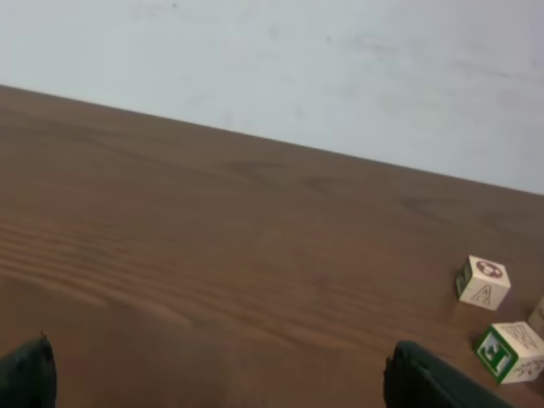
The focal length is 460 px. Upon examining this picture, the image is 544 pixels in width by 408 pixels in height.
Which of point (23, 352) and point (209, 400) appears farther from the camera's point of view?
point (209, 400)

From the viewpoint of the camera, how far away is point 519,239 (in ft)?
1.708

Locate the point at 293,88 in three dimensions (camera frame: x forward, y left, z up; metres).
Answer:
(0.577, -0.025, 0.144)

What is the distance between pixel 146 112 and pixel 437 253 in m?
0.396

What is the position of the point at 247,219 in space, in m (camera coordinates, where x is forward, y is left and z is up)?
(0.444, 0.025, -0.015)

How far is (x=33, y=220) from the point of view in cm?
37.2

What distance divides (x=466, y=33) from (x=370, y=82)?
114 mm

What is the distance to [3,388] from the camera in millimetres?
71

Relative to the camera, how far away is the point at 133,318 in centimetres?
31.0

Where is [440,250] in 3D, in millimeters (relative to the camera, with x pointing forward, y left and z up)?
(470, -163, -46)

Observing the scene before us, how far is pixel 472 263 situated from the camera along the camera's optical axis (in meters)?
0.405

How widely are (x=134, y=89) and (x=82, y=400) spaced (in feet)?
1.424

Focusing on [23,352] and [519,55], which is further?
[519,55]

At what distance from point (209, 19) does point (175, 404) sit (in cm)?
43.8

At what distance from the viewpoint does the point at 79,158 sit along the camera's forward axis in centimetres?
47.4

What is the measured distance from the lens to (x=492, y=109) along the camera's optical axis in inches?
22.83

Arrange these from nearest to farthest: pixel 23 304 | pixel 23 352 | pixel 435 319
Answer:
pixel 23 352, pixel 23 304, pixel 435 319

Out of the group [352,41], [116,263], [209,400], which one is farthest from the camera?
[352,41]

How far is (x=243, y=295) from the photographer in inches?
13.93

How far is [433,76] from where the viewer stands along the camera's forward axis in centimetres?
56.4

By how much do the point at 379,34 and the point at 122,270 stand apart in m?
0.395

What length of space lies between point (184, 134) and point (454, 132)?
1.104 feet

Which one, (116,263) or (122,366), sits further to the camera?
(116,263)
